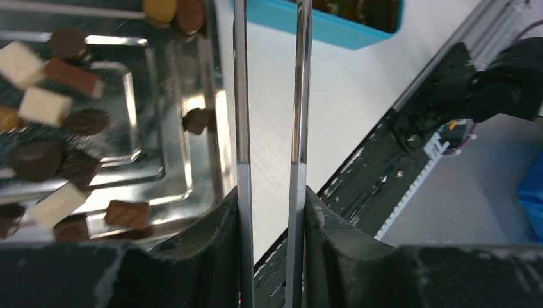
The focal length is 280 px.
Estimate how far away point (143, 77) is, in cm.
25.4
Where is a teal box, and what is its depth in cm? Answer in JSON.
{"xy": [272, 13], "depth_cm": 26.7}
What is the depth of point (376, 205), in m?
0.393
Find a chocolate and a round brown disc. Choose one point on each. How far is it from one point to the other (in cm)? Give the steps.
Chocolate: at (34, 158), depth ~ 20.9 cm
Round brown disc: at (66, 42), depth ~ 21.5 cm
Offset across the image ~ 9.3 cm
Depth offset = 21.5 - 20.9 = 0.6 cm
Total distance = sqrt(offset across the image**2 + depth offset**2) = sqrt(9.3**2 + 0.6**2) = 9.3 cm
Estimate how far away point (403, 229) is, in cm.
42.3
